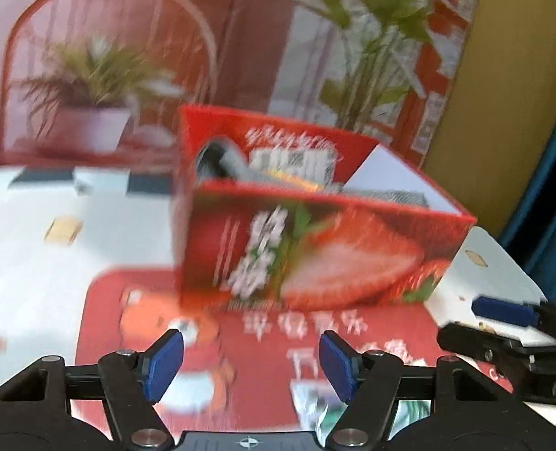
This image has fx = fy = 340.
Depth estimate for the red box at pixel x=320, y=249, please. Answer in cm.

That's 29.7 cm.

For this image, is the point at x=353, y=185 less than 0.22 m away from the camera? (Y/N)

N

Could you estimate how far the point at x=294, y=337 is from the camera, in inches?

Its depth is about 12.2 in.

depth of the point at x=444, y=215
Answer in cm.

Depth: 31.9 cm.

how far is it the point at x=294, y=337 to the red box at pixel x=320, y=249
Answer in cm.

Best guess: 8.8 cm.

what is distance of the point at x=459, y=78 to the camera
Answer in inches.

Looks like 26.0 in.

